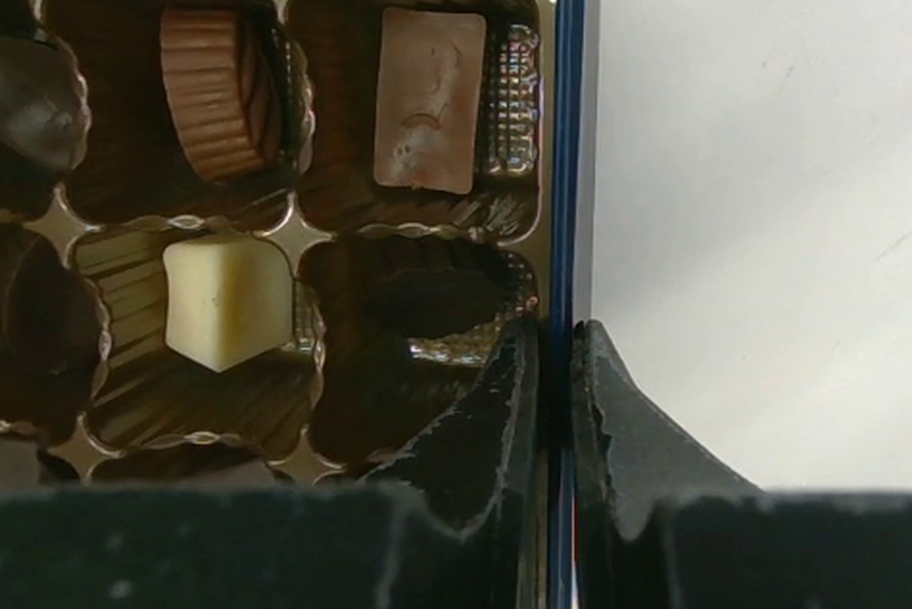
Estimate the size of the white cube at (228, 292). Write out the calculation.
Physical size ≈ 2.7 cm
Edges: (227, 235), (230, 367)
Size in pixels = √((230 - 227)² + (367 - 235)²) = 132 px
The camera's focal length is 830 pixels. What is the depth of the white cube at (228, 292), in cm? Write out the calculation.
Distance = focal length · physical size / size in pixels = 830 · 2.7 / 132 = 17.0 cm
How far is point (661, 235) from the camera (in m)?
0.290
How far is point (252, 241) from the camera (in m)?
0.168
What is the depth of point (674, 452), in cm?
8.6
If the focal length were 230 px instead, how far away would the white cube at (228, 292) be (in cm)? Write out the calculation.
Distance = focal length · physical size / size in pixels = 230 · 2.7 / 132 = 4.7 cm
